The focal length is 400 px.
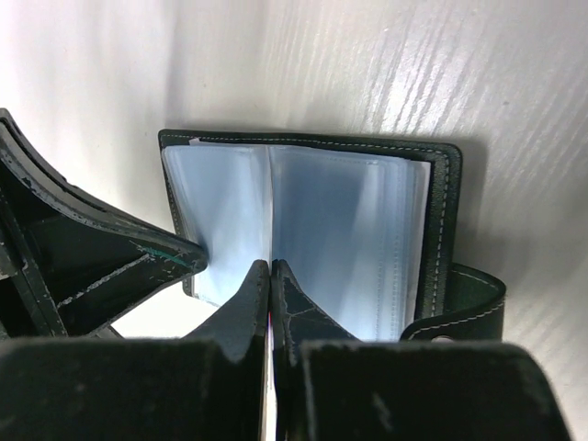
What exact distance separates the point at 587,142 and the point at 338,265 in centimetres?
9.4

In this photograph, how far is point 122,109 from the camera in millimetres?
242

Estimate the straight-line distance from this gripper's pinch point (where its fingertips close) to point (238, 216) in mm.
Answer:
54

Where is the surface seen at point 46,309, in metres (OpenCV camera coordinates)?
(-0.105, 0.037, 0.161)

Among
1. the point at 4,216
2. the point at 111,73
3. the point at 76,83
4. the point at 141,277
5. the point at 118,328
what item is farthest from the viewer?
the point at 118,328

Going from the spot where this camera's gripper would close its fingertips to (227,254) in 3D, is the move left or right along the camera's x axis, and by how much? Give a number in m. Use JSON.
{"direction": "left", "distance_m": 0.027}

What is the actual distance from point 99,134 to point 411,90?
0.213 m

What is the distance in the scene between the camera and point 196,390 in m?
0.032

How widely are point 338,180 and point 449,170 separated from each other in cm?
4.2

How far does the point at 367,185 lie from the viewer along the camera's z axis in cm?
14.9

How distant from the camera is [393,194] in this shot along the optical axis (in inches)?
5.67

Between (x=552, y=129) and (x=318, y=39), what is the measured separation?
8.7cm

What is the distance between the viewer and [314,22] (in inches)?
6.10

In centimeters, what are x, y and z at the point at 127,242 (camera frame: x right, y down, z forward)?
(-8.0, 1.0, 18.6)

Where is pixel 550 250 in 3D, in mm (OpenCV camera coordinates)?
(82, 10, 131)

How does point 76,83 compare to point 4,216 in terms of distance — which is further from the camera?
point 76,83

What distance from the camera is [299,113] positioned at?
0.557 feet

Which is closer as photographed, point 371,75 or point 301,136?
point 371,75

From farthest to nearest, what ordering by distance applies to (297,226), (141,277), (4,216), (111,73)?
(111,73), (141,277), (297,226), (4,216)

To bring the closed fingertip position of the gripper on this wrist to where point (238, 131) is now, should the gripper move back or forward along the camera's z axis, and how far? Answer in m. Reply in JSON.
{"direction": "forward", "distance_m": 0.043}

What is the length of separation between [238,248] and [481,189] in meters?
0.116

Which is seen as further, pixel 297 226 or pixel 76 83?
pixel 76 83

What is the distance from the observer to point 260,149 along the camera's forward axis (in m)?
0.175

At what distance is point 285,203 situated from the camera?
0.177 meters

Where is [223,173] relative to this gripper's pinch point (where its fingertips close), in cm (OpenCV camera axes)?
(-2.5, -4.0, 4.1)

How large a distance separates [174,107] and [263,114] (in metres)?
0.063

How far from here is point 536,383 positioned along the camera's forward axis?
0.107 ft
